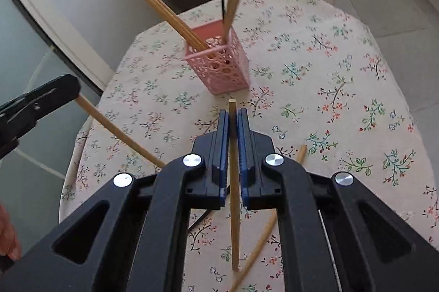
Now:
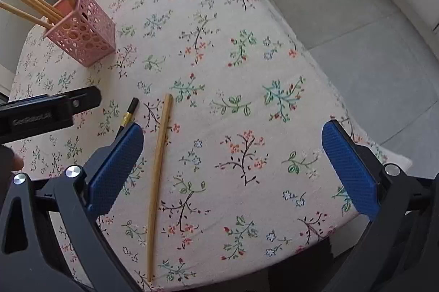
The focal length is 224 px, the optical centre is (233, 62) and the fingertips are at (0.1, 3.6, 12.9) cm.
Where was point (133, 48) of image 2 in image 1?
[270, 91]
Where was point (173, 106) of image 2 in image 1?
[306, 156]
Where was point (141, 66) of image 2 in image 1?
[278, 111]
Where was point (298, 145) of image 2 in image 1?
[399, 206]
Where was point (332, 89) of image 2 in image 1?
[429, 162]
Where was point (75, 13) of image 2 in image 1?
[226, 49]
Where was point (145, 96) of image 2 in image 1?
[279, 140]
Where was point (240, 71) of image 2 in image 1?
[368, 136]
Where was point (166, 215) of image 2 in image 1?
[272, 247]
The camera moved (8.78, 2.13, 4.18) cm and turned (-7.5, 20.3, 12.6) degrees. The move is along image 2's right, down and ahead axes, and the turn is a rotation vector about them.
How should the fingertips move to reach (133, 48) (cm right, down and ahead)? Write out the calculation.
Same point in image 1: (270, 91)
Lens distortion: too large to triangulate
Depth ≈ 31.3 cm
Right of the camera ≈ -15.0 cm
Down from the camera ≈ -2.2 cm
From the fingertips = (right, down, depth) - fingertips = (-15.0, -2.2, 31.3) - (0.1, 3.6, 12.9) = (-15.1, -5.8, 18.4) cm
If I closed now, would that point be between the fingertips? no
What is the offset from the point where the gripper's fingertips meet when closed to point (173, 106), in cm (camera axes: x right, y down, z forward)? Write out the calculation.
Same point in image 1: (306, 156)
Lens distortion: too large to triangulate
Depth ≈ 25.5 cm
Right of the camera ≈ -7.0 cm
Down from the camera ≈ 5.2 cm
From the fingertips = (right, down, depth) - fingertips = (-7.0, 5.2, 25.5) - (0.1, 3.6, 12.9) = (-7.1, 1.6, 12.6) cm
If I closed now, would that point be between the fingertips? no
